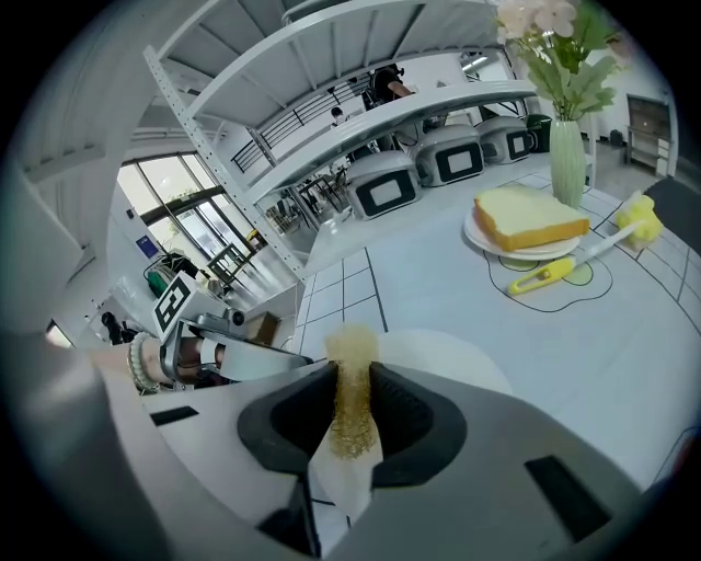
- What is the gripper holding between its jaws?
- A soft, yellowish-brown item with a whitish lower part
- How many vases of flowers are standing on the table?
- There is one vase of flowers on the table.
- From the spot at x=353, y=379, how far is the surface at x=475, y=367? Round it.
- ~9 centimeters
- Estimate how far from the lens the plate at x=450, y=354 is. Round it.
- Looks like 11 centimeters.
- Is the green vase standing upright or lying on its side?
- The green vase is standing upright.
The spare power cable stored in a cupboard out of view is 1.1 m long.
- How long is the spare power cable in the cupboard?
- 1.1 m
